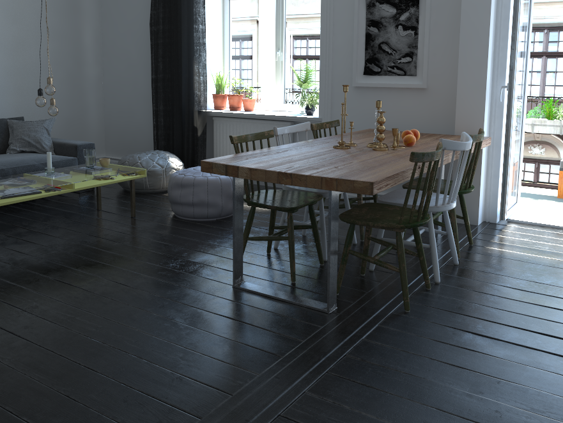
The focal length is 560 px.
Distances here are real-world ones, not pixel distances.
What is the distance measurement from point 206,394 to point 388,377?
0.72 meters

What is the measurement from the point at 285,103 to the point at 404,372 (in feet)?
13.6

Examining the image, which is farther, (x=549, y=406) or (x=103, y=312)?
(x=103, y=312)

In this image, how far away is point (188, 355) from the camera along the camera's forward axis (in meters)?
2.48

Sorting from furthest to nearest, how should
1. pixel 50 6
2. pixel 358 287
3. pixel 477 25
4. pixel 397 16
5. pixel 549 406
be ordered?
pixel 50 6
pixel 397 16
pixel 477 25
pixel 358 287
pixel 549 406

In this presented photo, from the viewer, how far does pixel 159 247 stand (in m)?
3.89

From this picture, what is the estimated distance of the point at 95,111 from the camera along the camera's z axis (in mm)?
6883

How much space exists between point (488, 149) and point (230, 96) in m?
2.80

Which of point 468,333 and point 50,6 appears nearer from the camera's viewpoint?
point 468,333

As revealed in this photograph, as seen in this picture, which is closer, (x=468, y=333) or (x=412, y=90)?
(x=468, y=333)

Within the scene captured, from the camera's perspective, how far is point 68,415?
81.1 inches

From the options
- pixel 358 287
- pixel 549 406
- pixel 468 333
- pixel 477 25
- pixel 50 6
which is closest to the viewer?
pixel 549 406

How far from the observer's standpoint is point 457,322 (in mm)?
2825

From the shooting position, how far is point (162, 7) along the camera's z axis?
5.94 metres

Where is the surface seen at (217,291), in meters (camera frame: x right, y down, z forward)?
(-0.35, 0.43, 3.16)

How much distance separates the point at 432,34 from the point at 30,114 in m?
4.37

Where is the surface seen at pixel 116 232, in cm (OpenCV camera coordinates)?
(-123, 15, 424)

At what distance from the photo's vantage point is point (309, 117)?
210 inches

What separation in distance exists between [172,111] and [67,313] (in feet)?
12.0

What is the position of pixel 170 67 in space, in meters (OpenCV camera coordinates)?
(-1.22, -1.58, 6.05)

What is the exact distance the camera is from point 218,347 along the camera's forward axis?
2.55m

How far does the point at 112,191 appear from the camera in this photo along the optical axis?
561 centimetres

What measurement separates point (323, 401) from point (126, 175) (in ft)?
9.64
